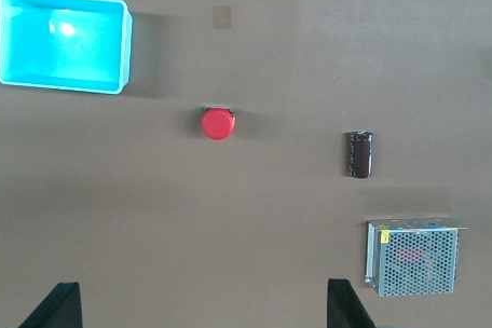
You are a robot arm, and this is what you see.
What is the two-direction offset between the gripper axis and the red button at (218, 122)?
left: 0.008 m and up: 0.045 m
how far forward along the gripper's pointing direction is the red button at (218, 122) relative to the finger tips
0.346 m
